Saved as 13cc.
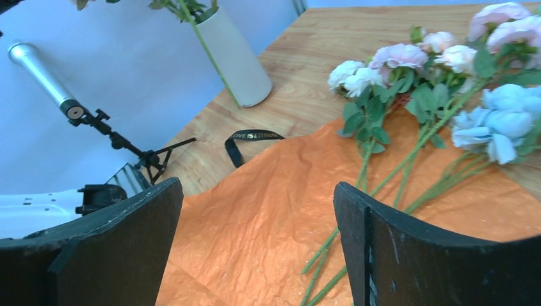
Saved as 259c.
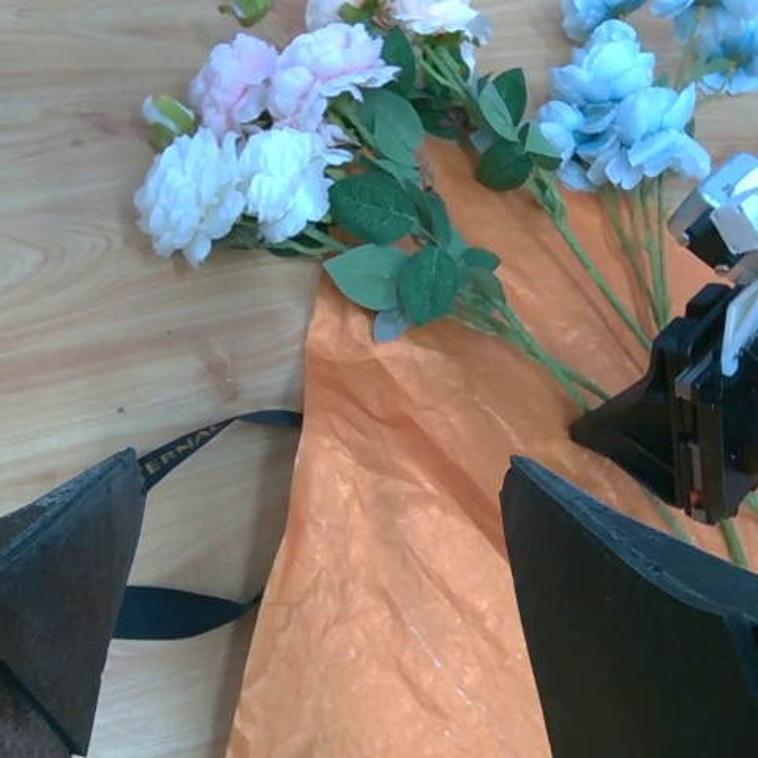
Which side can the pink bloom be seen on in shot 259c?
left
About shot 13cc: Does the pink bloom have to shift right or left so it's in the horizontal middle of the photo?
left
